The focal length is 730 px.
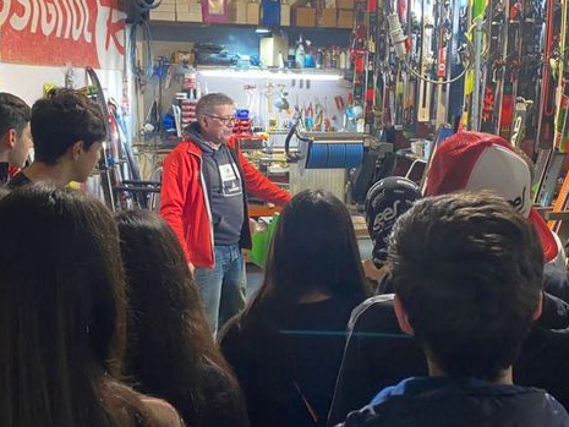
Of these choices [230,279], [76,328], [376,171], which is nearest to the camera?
[76,328]

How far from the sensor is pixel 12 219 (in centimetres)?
100

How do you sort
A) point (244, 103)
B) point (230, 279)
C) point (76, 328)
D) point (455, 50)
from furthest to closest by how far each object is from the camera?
1. point (244, 103)
2. point (455, 50)
3. point (230, 279)
4. point (76, 328)

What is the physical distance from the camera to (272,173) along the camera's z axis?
7349mm

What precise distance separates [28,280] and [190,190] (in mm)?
2789

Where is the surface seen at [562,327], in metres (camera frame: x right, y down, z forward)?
(0.53, 0.22, 1.37)

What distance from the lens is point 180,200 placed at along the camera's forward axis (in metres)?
3.70

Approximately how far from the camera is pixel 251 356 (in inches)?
69.1

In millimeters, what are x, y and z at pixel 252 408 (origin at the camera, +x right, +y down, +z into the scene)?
(-76, 469, 1759)

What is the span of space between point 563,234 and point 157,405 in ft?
11.8

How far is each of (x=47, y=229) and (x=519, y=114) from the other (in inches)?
155

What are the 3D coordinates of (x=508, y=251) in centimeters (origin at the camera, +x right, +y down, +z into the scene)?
(29, 5, 92)

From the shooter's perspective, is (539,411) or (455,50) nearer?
(539,411)

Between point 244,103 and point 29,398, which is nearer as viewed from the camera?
point 29,398

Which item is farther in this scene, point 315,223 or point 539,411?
point 315,223

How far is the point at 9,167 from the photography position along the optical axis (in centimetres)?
304

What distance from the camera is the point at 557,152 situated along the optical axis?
4255 mm

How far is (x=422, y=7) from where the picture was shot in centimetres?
616

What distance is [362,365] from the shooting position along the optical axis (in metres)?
1.35

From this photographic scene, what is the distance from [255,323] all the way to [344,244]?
294mm

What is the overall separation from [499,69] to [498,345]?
4153 millimetres

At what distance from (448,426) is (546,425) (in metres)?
0.11

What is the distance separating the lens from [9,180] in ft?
8.51
